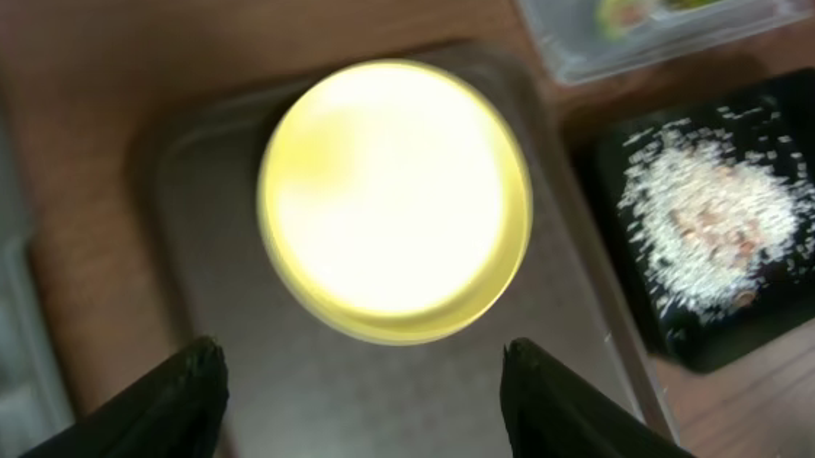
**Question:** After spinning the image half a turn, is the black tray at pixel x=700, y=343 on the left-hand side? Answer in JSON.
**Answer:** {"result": "yes"}

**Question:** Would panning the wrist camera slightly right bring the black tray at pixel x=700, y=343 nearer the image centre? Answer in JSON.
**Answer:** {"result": "yes"}

